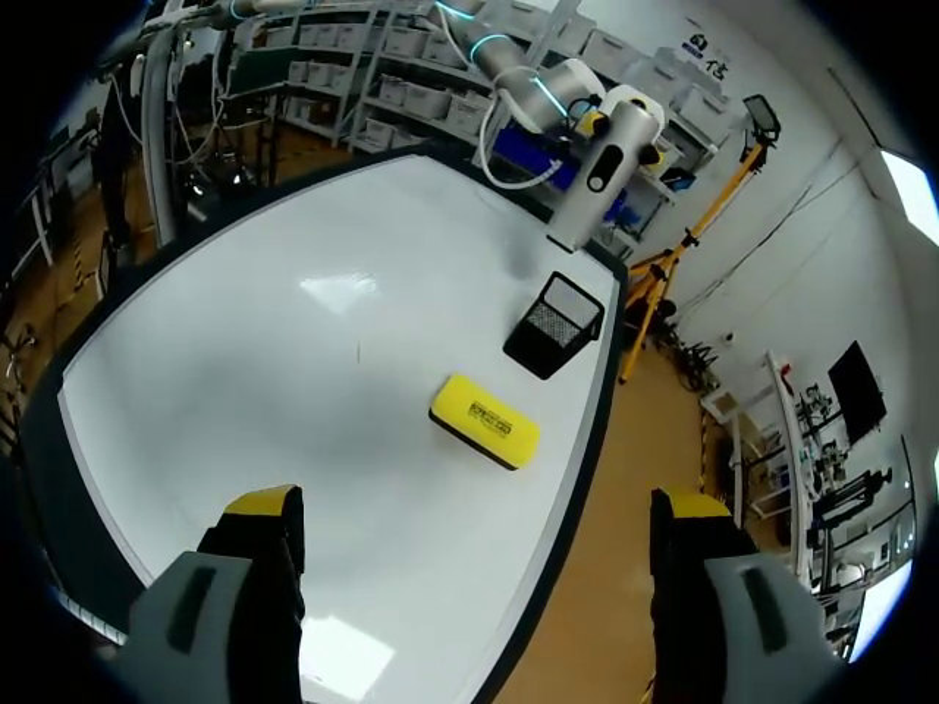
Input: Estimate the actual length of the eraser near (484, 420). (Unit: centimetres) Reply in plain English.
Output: Somewhere around 11.4 cm.
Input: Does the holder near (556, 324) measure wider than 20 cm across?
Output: no
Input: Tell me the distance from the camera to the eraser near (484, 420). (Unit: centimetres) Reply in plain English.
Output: That's 29.3 cm.
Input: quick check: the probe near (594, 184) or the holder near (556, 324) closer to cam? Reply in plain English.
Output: The probe is in front.
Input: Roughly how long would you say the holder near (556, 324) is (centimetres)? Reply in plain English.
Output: 11.9 cm.
